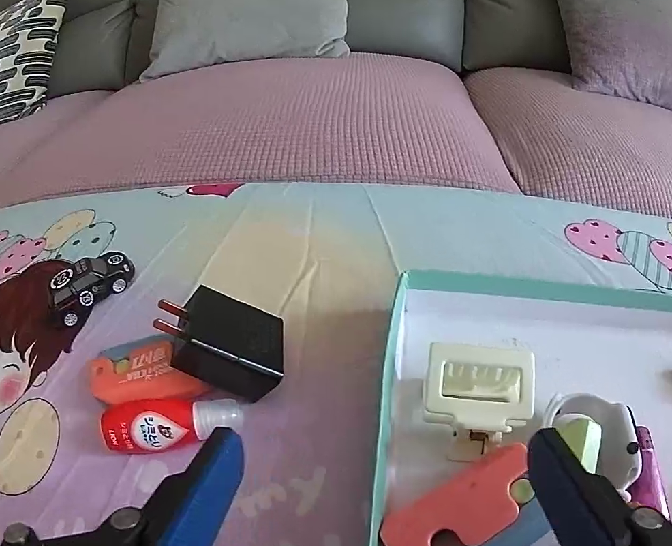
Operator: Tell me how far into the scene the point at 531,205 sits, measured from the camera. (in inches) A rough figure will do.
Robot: The depth is 13 inches.
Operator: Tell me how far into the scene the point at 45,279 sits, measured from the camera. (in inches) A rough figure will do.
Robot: The depth is 11 inches.
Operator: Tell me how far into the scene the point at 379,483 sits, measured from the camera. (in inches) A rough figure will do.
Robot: The depth is 6 inches.
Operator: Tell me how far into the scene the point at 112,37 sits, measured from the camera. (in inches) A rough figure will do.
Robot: The depth is 33 inches.
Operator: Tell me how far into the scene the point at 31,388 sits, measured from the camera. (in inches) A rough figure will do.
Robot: The depth is 8 inches.
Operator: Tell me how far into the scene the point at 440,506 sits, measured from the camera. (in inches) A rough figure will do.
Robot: The depth is 5 inches.
